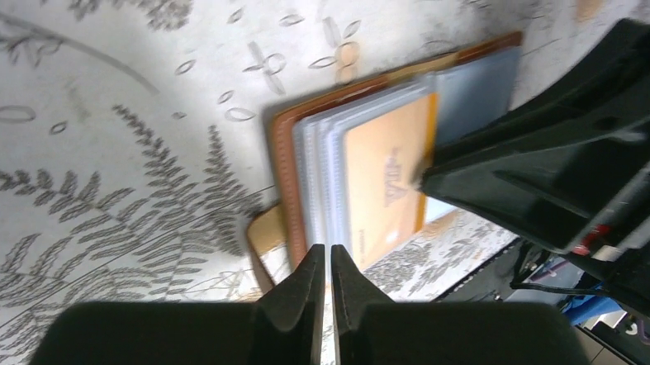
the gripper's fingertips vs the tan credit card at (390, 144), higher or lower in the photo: lower
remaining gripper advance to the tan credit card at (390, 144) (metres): 0.04
